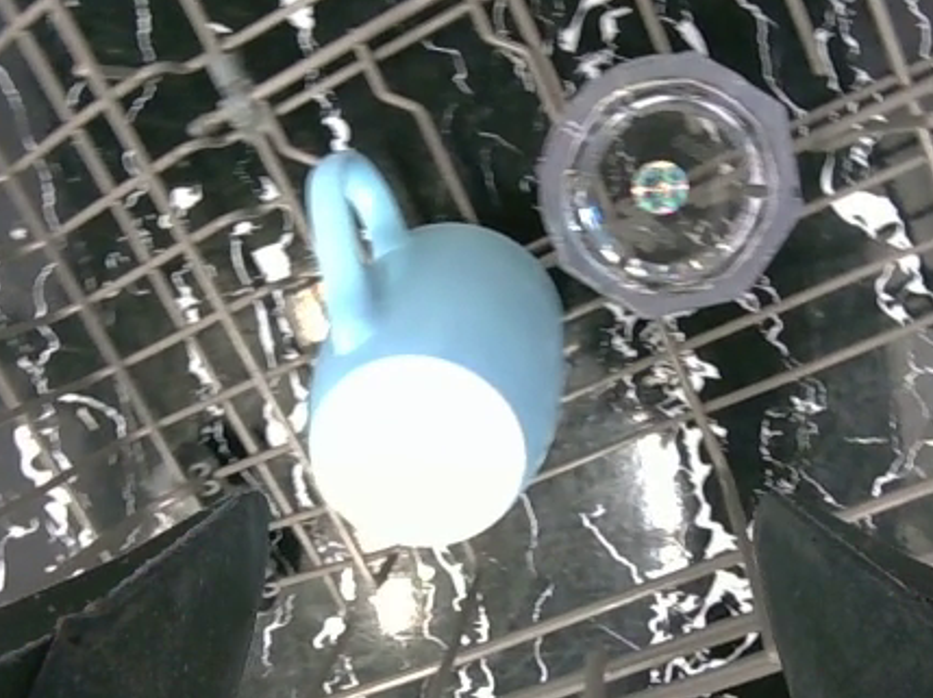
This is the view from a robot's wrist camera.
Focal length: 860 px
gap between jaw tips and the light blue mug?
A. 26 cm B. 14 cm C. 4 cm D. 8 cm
D
